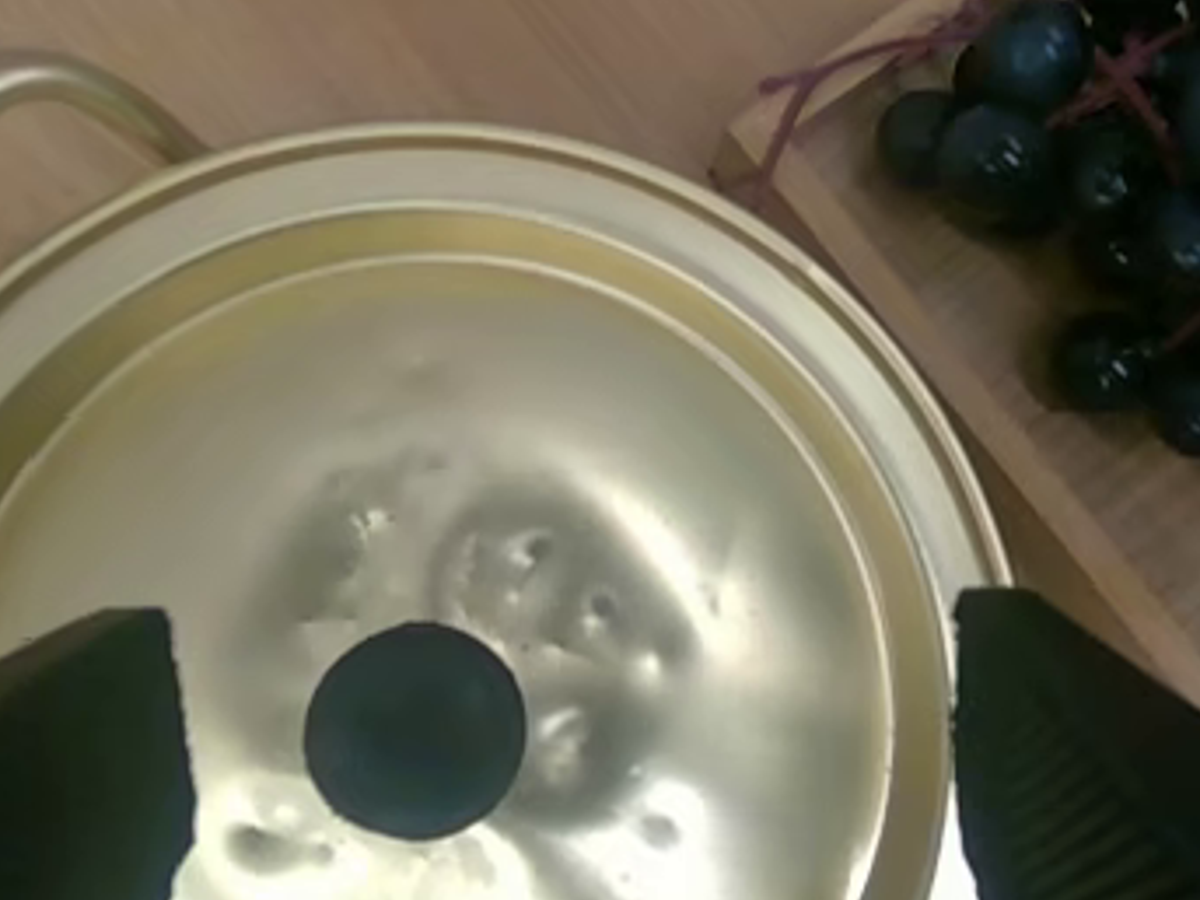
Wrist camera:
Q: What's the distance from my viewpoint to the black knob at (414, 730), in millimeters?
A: about 159 mm
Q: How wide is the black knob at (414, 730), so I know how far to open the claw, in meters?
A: about 0.026 m
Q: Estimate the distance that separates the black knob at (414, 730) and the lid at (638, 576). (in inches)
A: about 1.7 in
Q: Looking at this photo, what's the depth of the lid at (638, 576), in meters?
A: about 0.192 m
